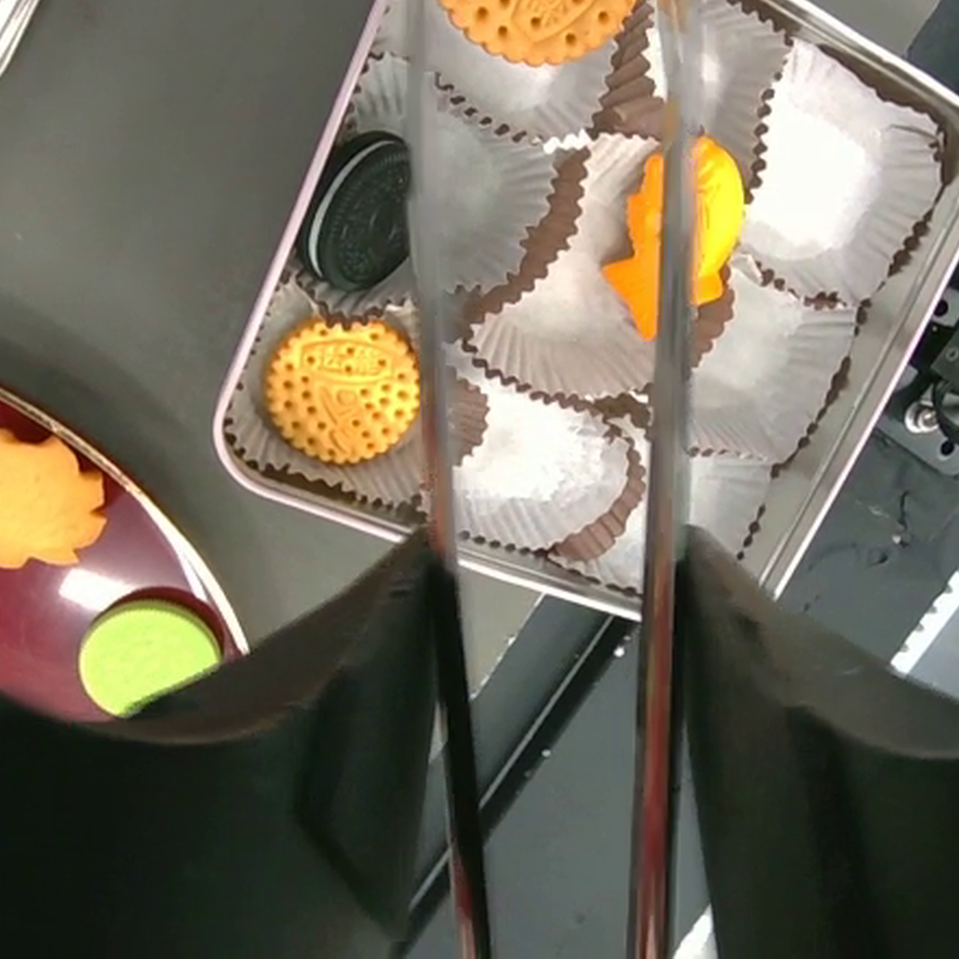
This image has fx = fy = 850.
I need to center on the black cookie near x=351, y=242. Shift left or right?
Left for the black cookie near x=351, y=242.
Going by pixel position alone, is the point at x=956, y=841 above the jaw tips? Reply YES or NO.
NO.
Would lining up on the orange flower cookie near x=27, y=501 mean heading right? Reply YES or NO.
NO
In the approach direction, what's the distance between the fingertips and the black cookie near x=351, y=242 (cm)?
Approximately 11.3 cm.
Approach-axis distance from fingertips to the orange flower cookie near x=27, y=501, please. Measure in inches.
Looks like 2.6 in.
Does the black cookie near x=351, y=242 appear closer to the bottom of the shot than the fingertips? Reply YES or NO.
NO.
